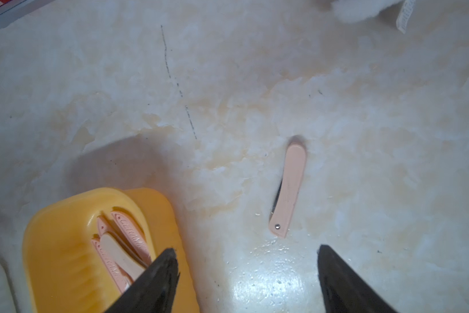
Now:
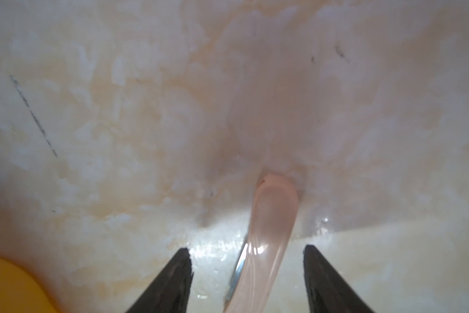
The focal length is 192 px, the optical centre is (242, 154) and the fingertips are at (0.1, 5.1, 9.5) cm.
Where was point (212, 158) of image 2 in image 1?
[266, 137]
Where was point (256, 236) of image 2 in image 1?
[286, 172]
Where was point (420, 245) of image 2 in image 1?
[371, 180]
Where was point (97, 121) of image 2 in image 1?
[217, 123]
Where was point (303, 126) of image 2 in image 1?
[307, 121]
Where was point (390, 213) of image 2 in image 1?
[352, 162]
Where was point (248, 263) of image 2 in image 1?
[283, 187]
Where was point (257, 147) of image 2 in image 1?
[287, 132]
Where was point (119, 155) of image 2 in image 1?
[224, 137]
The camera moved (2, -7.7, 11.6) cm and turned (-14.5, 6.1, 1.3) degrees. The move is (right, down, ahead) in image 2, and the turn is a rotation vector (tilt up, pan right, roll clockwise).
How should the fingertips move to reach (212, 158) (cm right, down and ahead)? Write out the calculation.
Match in image 1: (266, 137)
Lens distortion: small
Corrected for the turn = (266, 137) rotated by (14.5, -6.1, -1.3) degrees = (245, 86)
Parallax in y = 86 - 158 = -72 px
Pixels from centre = 86 - 154 = -68 px
Depth = (focal length × move down - pixels from centre × move ahead) / parallax = (192 × (-7.7) - (-68) × 11.6) / (-72) = (-1478.4 - (-788.8)) / (-72) = -689.6 / (-72) = 9.6 cm
Right of the camera = (x - centre x) × depth / focal length = (212 - 242) × 9.6 / 192 = -1.5 cm
Down from the camera = (y - centre y) × depth / focal length = (158 - 154) × 9.6 / 192 = 0.2 cm
Offset = (right, down, depth) - fingertips = (-1.5, 0.2, 9.6) - (0.1, 5.1, 9.5) = (-1.6, -4.9, 0.1) cm
Between the fingers? no
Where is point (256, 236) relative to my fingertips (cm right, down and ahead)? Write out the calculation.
Match in image 1: (286, 172)
Lens distortion: small
Corrected for the turn = (286, 172) rotated by (14.5, -6.1, -1.3) degrees = (265, 122)
Parallax in y = 122 - 236 = -114 px
Pixels from centre = 122 - 154 = -32 px
Depth = (focal length × move down - pixels from centre × move ahead) / parallax = (192 × (-7.7) - (-32) × 11.6) / (-114) = (-1478.4 - (-371.2)) / (-114) = -1107.2 / (-114) = 9.7 cm
Right of the camera ≈ 0.7 cm
Down from the camera ≈ 3.9 cm
Offset = (right, down, depth) - fingertips = (0.7, 3.9, 9.7) - (0.1, 5.1, 9.5) = (0.6, -1.2, 0.2) cm
Between the fingers? maybe
